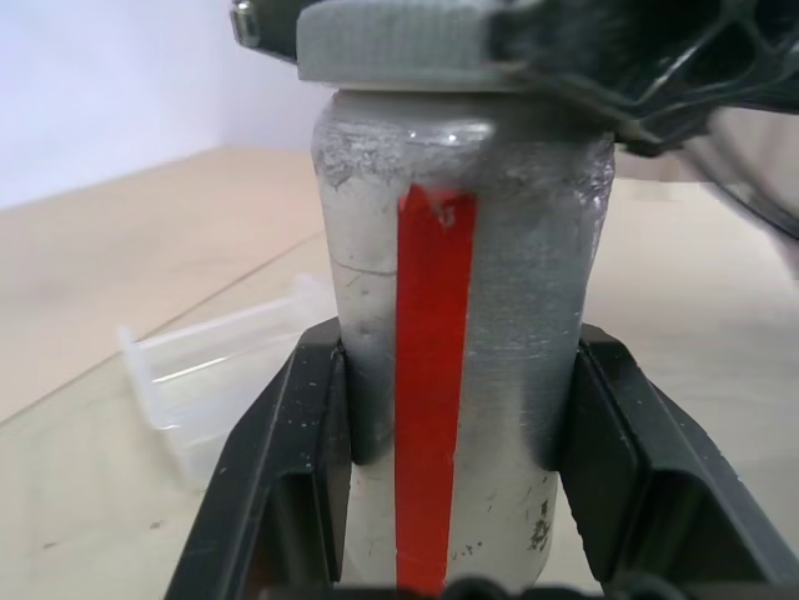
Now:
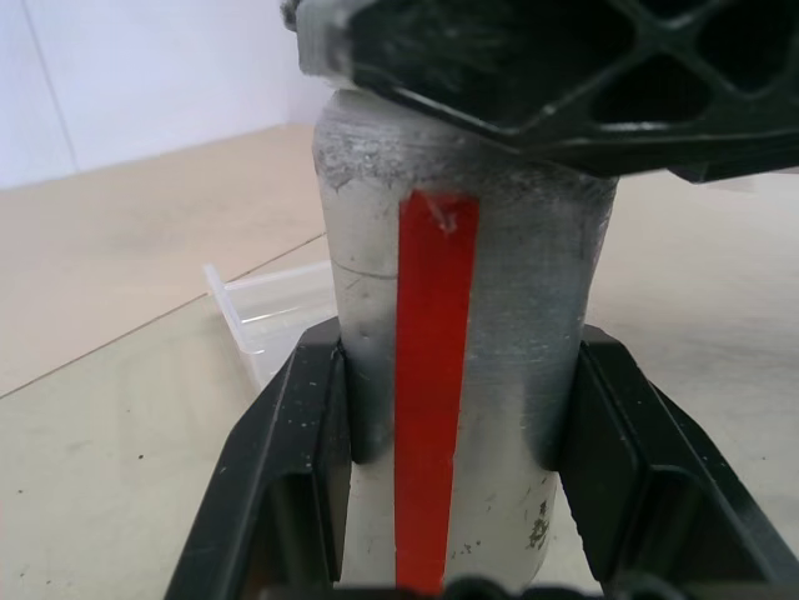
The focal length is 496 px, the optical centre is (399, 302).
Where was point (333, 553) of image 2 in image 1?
on the gripper
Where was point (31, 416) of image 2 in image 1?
out of view
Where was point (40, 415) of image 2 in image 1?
out of view
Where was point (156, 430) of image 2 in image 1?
[69, 511]
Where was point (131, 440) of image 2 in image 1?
[40, 526]
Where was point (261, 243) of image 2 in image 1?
[190, 285]
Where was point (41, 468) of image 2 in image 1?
out of view
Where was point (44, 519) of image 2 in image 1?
out of view
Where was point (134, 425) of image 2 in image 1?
[44, 507]
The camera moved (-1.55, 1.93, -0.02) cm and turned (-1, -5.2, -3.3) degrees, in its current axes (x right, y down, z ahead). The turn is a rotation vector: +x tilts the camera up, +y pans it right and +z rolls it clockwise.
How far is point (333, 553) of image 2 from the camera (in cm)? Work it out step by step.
Match in image 1: it moves with the camera, so can't triangulate
Depth by eye ≈ 6.7 cm
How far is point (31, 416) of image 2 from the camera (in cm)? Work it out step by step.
Match in image 1: out of view, so can't triangulate
Depth by eye ≈ 22.2 cm
